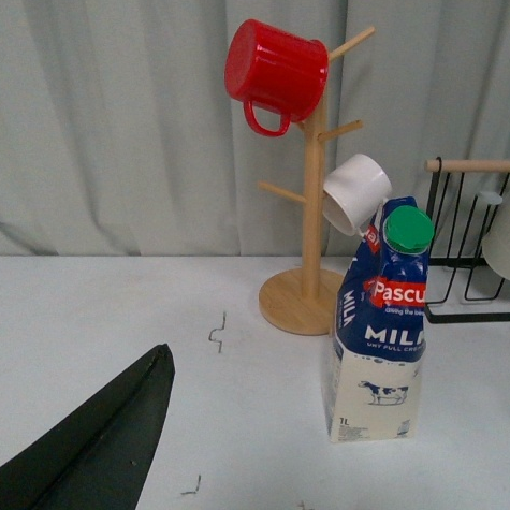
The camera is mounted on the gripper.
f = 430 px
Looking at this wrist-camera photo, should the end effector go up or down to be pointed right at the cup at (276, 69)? up
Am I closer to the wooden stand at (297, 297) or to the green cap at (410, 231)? green cap
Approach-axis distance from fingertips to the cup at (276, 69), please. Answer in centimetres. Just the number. 30.4
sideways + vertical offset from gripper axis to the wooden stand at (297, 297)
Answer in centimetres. left: 1.3 / down: 23.5
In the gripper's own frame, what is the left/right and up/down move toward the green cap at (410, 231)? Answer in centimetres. right: 6.0 / down: 5.0
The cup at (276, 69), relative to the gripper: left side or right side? left
